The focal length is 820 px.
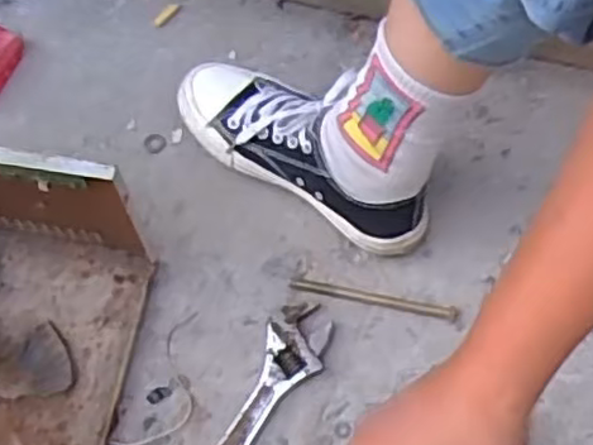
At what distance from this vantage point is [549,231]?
352 mm

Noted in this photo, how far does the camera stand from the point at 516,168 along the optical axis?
2.453ft

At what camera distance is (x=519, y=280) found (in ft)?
1.184

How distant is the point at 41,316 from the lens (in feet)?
2.274

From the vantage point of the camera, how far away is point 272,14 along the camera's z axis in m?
0.824

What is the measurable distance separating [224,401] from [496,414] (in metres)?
0.355

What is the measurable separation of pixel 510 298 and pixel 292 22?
20.55 inches

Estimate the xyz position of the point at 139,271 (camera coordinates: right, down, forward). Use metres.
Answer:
(-0.135, 0.042, 0.708)

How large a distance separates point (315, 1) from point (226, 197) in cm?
22.1

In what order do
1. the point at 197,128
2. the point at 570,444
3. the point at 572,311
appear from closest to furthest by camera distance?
the point at 572,311 < the point at 570,444 < the point at 197,128

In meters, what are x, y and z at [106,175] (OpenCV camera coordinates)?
(-0.132, -0.033, 0.571)

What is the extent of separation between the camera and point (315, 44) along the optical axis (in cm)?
80.5

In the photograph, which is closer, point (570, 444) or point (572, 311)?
point (572, 311)

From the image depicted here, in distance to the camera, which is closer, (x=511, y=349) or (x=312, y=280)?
(x=511, y=349)

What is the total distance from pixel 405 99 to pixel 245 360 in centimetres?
25.9

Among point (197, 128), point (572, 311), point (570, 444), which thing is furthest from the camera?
point (197, 128)

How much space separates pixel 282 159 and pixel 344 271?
0.113 meters

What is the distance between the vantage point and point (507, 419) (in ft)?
1.181

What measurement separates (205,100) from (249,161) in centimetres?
7.0

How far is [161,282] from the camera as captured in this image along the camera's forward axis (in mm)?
709

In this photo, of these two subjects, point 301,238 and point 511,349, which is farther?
point 301,238

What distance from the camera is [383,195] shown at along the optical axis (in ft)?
2.154

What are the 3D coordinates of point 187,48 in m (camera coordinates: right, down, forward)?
(-0.106, -0.170, 0.805)
